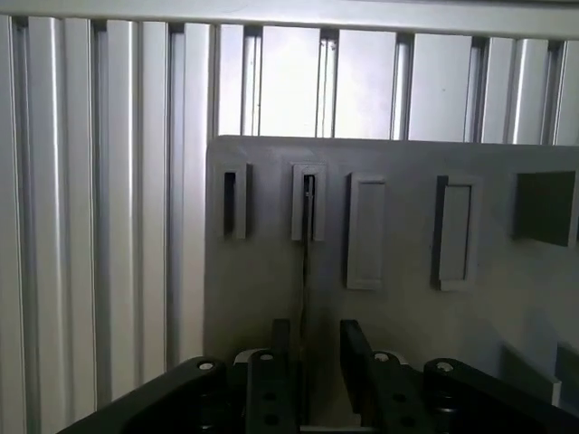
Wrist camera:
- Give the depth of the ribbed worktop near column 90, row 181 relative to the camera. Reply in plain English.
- Looks like 7.5 in.
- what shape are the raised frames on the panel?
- upright rectangles
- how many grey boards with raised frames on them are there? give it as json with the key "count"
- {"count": 1}
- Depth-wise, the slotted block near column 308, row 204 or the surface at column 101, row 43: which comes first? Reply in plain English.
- The nearer one is the slotted block near column 308, row 204.
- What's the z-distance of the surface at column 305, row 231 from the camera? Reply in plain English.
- Close to 6.7 in.
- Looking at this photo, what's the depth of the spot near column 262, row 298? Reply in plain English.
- Looks like 7.4 in.
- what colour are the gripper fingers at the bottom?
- the gripper fingers are black.
